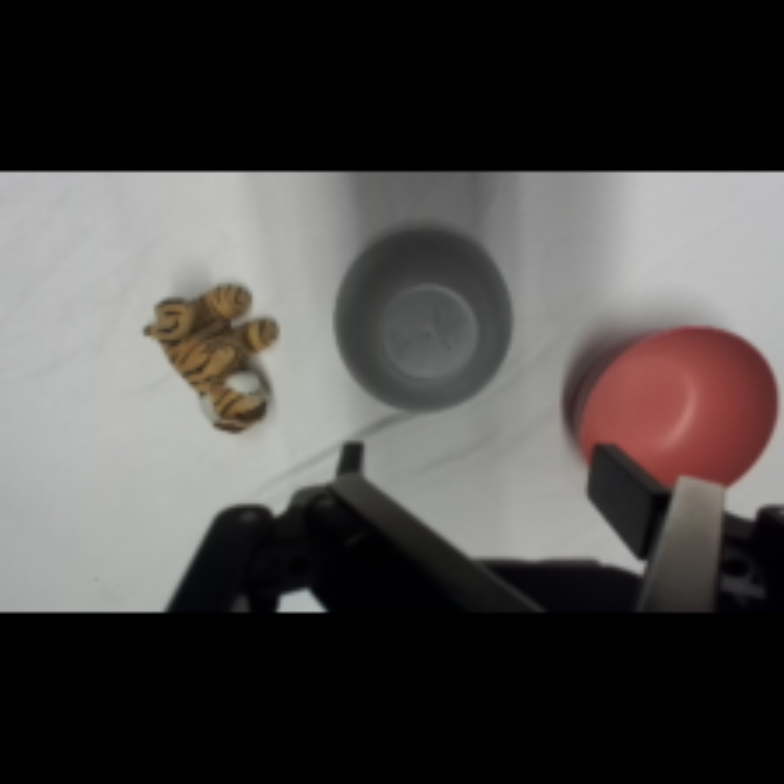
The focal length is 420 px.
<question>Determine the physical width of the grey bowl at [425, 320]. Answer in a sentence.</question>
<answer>The grey bowl at [425, 320] is approximately 6.4 inches in width.</answer>
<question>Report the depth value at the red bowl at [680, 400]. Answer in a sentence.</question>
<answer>From the lens, the red bowl at [680, 400] is about 17.5 inches away.</answer>
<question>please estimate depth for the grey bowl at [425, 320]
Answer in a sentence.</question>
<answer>The grey bowl at [425, 320] lies at roughly 14.2 inches from the camera.</answer>
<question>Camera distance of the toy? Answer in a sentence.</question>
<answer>From the viewpoint of this photo, the toy is 14.4 inches away.</answer>
